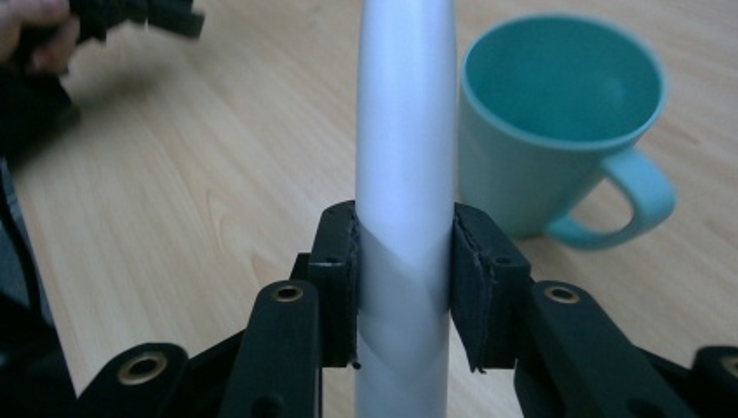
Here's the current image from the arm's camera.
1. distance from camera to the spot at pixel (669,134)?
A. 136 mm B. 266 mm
B
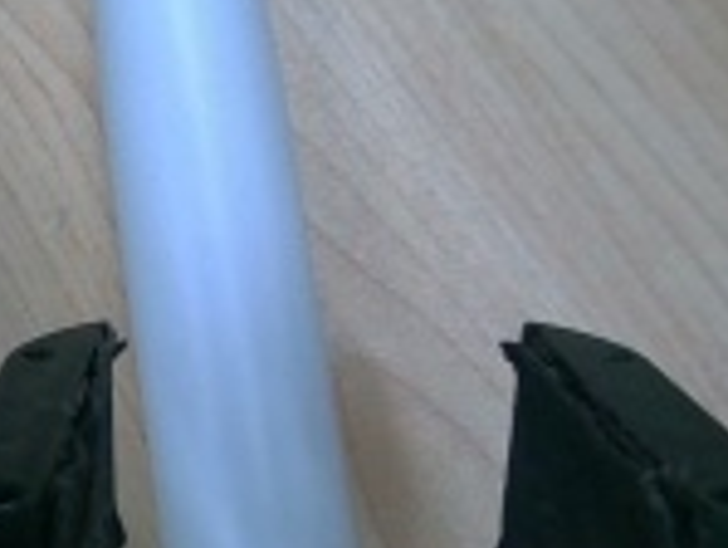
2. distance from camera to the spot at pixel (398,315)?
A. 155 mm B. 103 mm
A
